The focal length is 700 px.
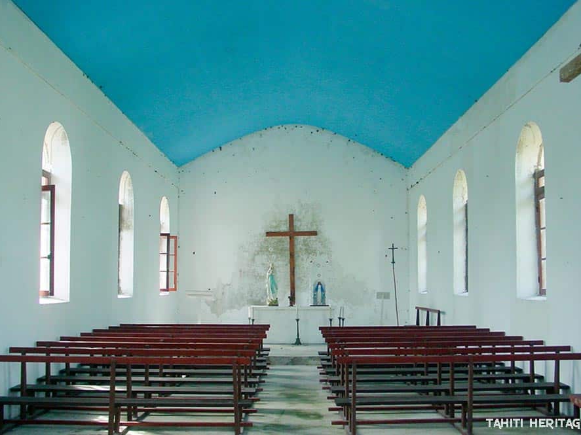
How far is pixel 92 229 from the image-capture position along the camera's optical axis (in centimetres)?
969

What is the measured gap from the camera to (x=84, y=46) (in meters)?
8.43

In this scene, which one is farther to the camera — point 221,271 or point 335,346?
point 221,271

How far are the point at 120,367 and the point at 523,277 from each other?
4.92 meters

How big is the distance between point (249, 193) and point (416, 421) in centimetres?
1022

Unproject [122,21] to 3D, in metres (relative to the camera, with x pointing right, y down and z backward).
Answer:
(-1.91, -2.24, -7.97)

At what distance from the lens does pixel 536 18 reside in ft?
24.3

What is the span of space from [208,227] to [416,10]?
8993mm

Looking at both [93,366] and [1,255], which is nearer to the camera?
[1,255]

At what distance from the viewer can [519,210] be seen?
8.67 m

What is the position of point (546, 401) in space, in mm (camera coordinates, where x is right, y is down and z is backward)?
(2261, 1625, -6230)

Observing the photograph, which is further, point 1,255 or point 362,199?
point 362,199

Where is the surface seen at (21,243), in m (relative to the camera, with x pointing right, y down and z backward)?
(-2.79, 0.27, -7.28)

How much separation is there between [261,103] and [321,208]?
3.42 meters

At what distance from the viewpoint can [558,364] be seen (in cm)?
661

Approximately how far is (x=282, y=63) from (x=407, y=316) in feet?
23.0

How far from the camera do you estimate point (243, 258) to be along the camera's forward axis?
1590cm

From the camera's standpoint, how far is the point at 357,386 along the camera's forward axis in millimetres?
7732

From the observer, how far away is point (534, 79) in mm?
7986

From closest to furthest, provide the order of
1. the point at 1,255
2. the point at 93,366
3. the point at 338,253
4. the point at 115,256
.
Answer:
the point at 1,255 → the point at 93,366 → the point at 115,256 → the point at 338,253

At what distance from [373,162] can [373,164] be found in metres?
0.05

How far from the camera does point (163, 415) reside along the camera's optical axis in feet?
23.1

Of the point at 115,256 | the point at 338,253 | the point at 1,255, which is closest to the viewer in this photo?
the point at 1,255
